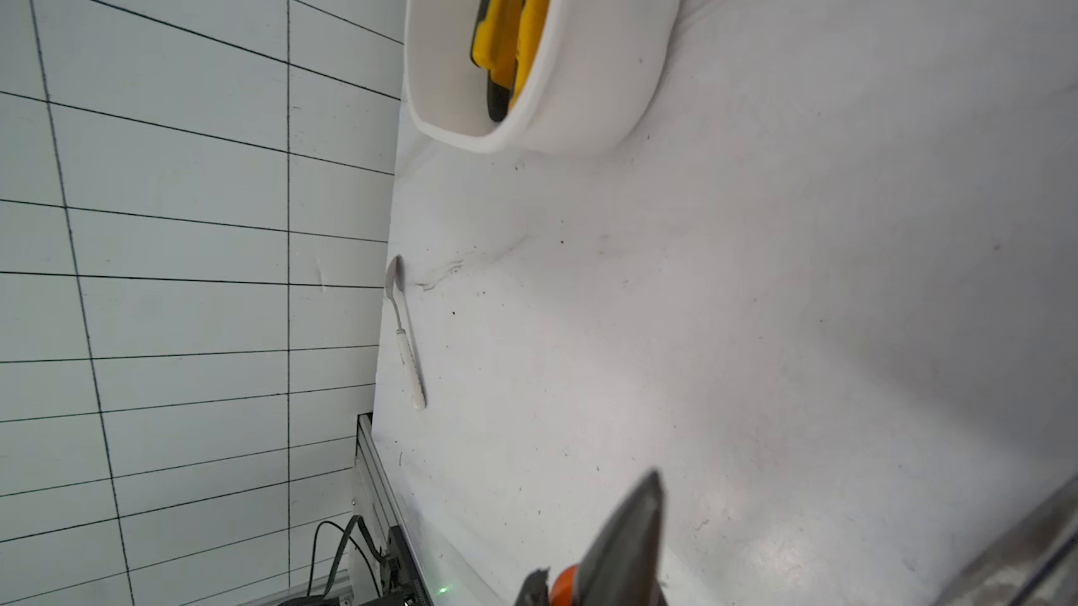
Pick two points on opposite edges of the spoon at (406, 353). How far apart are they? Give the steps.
True size ≈ 16.3 cm
Endpoints: (390, 261), (416, 409)
Size in pixels = √((416 - 390)² + (409 - 261)²) = 150 px
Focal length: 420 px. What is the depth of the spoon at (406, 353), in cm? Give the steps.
Depth = focal length · true size / size in pixels = 420 · 16.3 / 150 = 45.6 cm
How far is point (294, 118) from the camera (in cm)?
46.6
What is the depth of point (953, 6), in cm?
11.1
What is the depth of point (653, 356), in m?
0.19
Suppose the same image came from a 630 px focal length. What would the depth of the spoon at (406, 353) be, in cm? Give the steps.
Depth = focal length · true size / size in pixels = 630 · 16.3 / 150 = 68.5 cm
